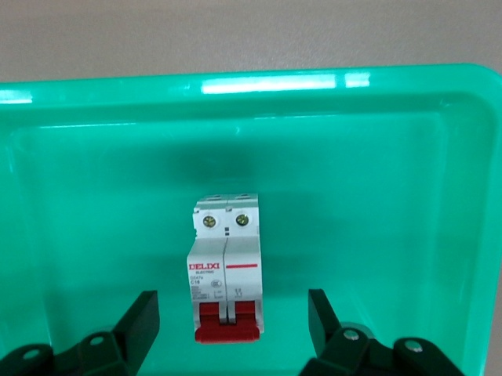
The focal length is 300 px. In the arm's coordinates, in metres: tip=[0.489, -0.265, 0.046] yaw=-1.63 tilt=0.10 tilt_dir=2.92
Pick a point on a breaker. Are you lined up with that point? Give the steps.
Breaker: at (223, 260)
Where the gripper would land: (232, 299)
Error right in the image ≈ -0.003 m
Error up in the image ≈ 0.029 m
Image right, in the arm's axes = (cos(yaw), sin(yaw)) = (cos(-1.63), sin(-1.63)) = (-0.059, -0.998)
Image up, in the arm's axes = (-sin(yaw), cos(yaw)) = (0.998, -0.059)
Move = error right · image right + error up · image up = -0.003 · (-0.059, -0.998) + 0.029 · (0.998, -0.059) = (0.029, 0.001) m
Goal = tip + move = (0.489, -0.265) + (0.029, 0.001) = (0.518, -0.264) m
Distance to move = √(0.029² + 0.001²) = 0.029 m
Lined up (within 0.02 m)? 0.029 ≥ 0.02, so no
